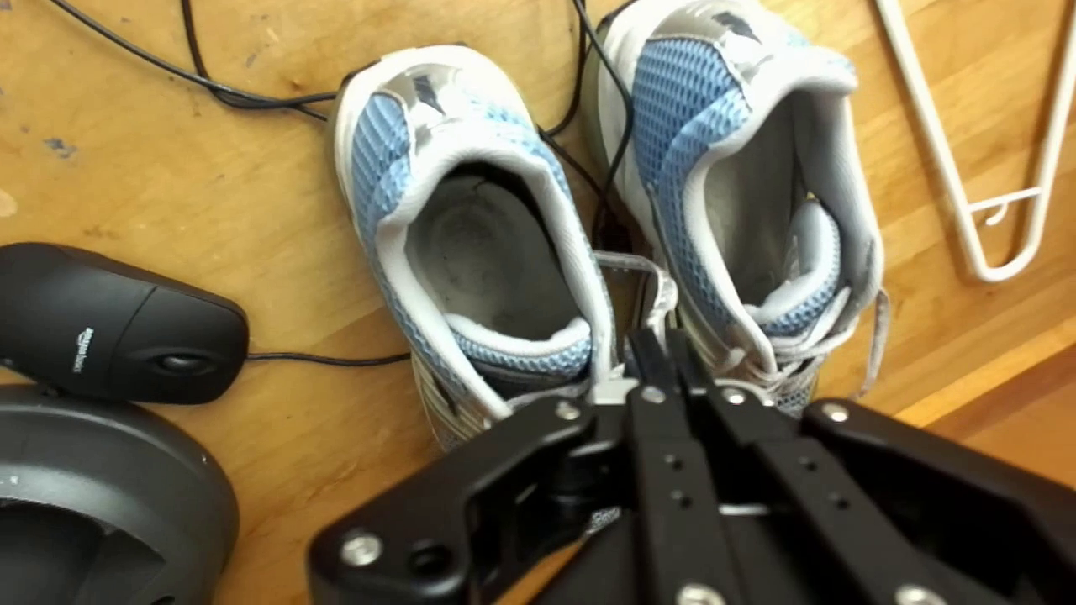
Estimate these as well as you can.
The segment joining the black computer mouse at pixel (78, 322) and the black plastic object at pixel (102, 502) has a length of 0.077 m.
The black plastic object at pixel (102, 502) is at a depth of 0.259 m.
